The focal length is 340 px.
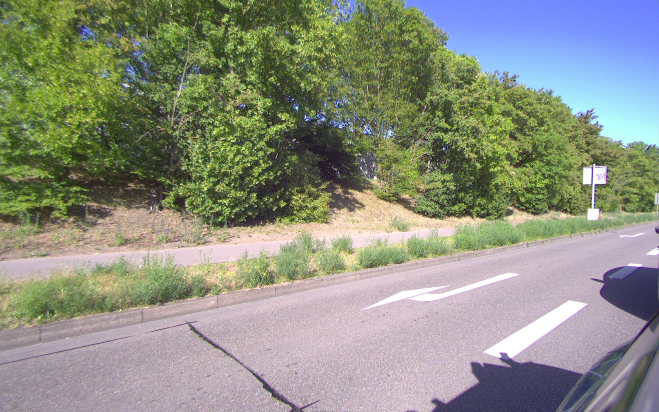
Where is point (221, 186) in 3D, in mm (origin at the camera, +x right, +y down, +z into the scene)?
(-2959, -439, 9769)

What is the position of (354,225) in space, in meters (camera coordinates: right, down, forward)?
(1.18, 0.89, 13.51)

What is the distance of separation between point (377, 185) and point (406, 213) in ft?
12.1

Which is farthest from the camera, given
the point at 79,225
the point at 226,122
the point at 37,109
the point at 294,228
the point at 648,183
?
the point at 648,183

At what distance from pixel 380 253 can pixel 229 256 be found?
11.0ft

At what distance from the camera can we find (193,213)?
10.4 metres

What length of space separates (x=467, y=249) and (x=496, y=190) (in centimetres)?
1234

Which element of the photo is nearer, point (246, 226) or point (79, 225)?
point (79, 225)

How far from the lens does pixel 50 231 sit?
8027 millimetres

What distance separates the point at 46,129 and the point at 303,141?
11449 millimetres

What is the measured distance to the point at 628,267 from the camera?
8.41 meters

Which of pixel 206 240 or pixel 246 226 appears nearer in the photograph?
pixel 206 240

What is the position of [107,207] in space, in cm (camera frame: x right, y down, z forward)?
(-621, 14, 971)

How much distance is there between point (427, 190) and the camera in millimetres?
18968

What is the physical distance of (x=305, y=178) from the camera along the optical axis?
12691 mm

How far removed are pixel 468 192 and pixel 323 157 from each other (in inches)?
370

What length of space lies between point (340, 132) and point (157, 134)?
10.4m

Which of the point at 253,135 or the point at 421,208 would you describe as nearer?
the point at 253,135

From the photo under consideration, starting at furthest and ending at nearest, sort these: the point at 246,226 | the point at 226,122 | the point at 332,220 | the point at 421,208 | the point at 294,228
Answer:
the point at 421,208, the point at 332,220, the point at 294,228, the point at 246,226, the point at 226,122

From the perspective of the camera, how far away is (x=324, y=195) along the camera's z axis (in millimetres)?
13819

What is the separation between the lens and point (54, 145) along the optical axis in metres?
8.09

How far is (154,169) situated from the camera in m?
10.4

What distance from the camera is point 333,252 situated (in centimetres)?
819
